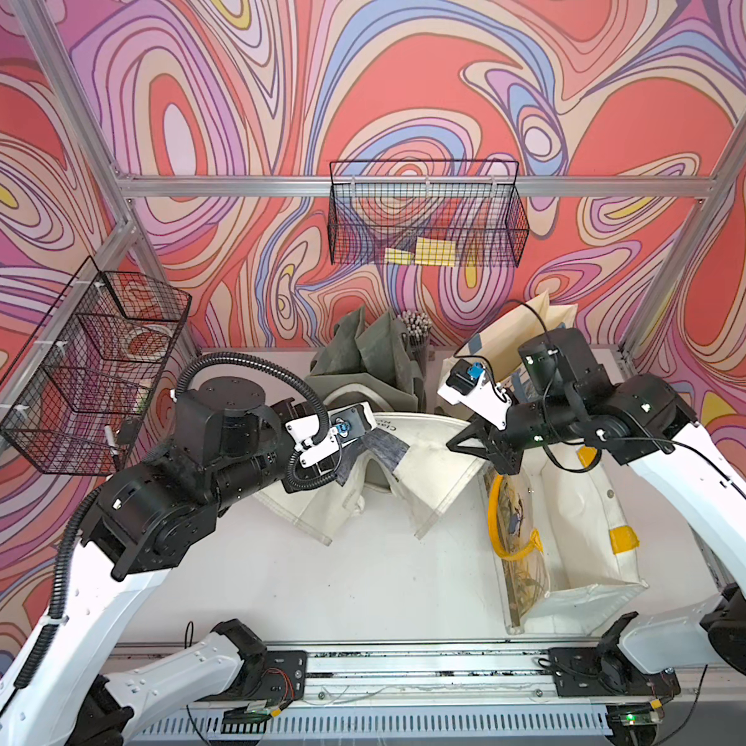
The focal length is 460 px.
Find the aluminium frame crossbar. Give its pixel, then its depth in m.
(337, 188), 0.896 m
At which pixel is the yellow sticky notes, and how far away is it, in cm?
(431, 251), 93.7 cm
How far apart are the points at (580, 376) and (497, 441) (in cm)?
12.4
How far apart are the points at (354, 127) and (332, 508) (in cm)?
70.4
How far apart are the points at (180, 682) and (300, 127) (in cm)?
90.3
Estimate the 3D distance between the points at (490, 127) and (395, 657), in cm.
97.6
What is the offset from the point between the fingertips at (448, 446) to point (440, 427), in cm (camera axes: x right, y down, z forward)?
-1.3, -2.8, -1.5
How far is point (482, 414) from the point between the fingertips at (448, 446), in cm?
10.6
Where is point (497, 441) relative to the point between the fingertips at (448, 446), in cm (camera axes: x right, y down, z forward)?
4.6, -1.7, -9.6
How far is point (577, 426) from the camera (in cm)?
46.8
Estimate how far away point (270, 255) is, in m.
1.06
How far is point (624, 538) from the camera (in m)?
0.69
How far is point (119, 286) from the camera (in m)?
0.95
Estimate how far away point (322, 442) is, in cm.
45.1
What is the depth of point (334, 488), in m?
0.78
